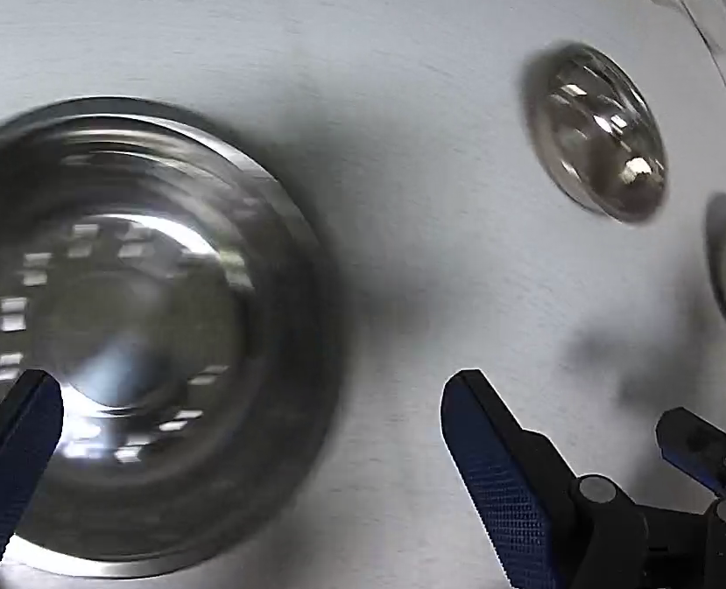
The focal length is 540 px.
[request] Check the photo: how much farther is the point at [560, 279] than the point at [265, 228]? A rough figure will do.
[reply] 11 centimeters
[request] Determine whether the point at [314, 75] is positioned farther from the camera than the point at [193, 156]. Write 1 for yes and 0 for no.
[reply] 1
[request] Does the point at [455, 28] appear closer to the camera than the point at [62, 554] in this picture? Write 1 for yes and 0 for no.
[reply] 0
[request] Tell me how far into the scene the point at [469, 84] sits, measured from the camera. A rough figure will do.
[reply] 35 centimeters
[request] What's the as-the-crow-flies distance from the point at [62, 554] to the point at [469, 84]? A rough figure will do.
[reply] 36 centimeters
